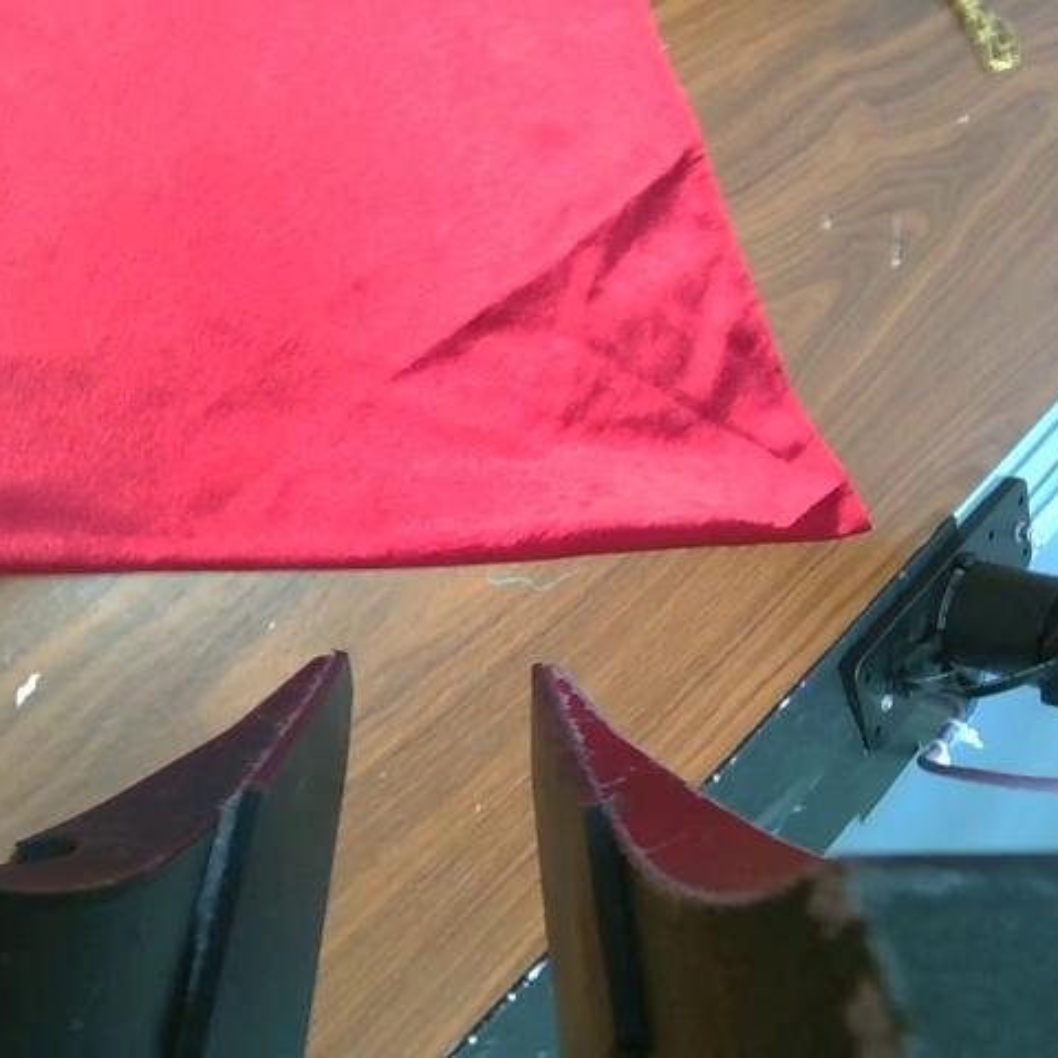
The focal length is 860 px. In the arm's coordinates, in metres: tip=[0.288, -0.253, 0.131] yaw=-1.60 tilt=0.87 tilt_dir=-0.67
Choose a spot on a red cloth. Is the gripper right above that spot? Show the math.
Red cloth: pixel (146, 285)
Spot straight below the gripper: (219, 563)
Error right in the image ≈ -0.014 m
Error up in the image ≈ 0.074 m
Image right, in the arm's axes = (cos(yaw), sin(yaw)) = (cos(-1.60), sin(-1.60)) = (-0.029, -1.000)
Image up, in the arm's axes = (-sin(yaw), cos(yaw)) = (1.000, -0.029)
Move = error right × image right + error up × image up = -0.014 × (-0.029, -1.000) + 0.074 × (1.000, -0.029) = (0.074, 0.012) m
New position = tip + move = (0.288, -0.253) + (0.074, 0.012) = (0.362, -0.241) m
Length of the move = √(0.074² + 0.012²) = 0.075 m
Lined up (within 0.02 m)? 0.075 ≥ 0.02, so no
